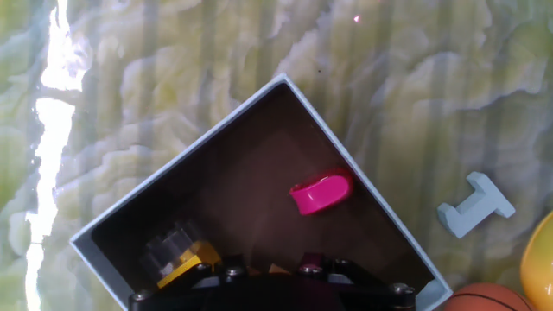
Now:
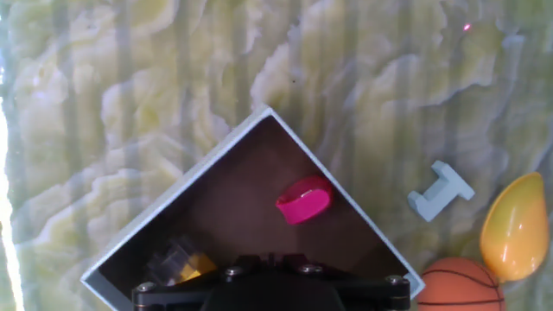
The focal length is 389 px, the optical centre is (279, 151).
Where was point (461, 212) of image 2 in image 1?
[499, 234]
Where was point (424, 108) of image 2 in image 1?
[462, 112]
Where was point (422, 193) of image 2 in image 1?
[455, 206]
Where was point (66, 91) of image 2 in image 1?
[91, 61]
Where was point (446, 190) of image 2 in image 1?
[482, 203]
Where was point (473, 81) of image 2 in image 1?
[520, 87]
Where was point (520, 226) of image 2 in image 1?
out of view
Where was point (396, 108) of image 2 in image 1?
[429, 108]
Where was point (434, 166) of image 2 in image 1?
[469, 177]
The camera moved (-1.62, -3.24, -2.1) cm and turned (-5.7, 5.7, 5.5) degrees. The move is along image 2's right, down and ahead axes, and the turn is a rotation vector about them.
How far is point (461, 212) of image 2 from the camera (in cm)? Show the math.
In image 1: (499, 234)
Lens distortion: small
With the camera's turn undone = (499, 234) rotated by (5.7, -5.7, -5.5) degrees = (453, 173)
Parallax in y = 173 - 212 = -39 px
Pixels from centre = 173 - 151 = 22 px
Depth = (focal length * move down - pixels from centre * move ahead) / parallax = (389 * (-3.24) - 22 * (-2.1)) / (-39) = (-1260.36 - (-46.2)) / (-39) = -1214.16 / (-39) = 31.1 cm
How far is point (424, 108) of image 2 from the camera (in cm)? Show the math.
In image 1: (462, 112)
Lens distortion: small
With the camera's turn undone = (462, 112) rotated by (5.7, -5.7, -5.5) degrees = (413, 60)
Parallax in y = 60 - 108 = -48 px
Pixels from centre = 60 - 151 = -91 px
Depth = (focal length * move down - pixels from centre * move ahead) / parallax = (389 * (-3.24) - (-91) * (-2.1)) / (-48) = (-1260.36 - 191.1) / (-48) = -1451.46 / (-48) = 30.2 cm
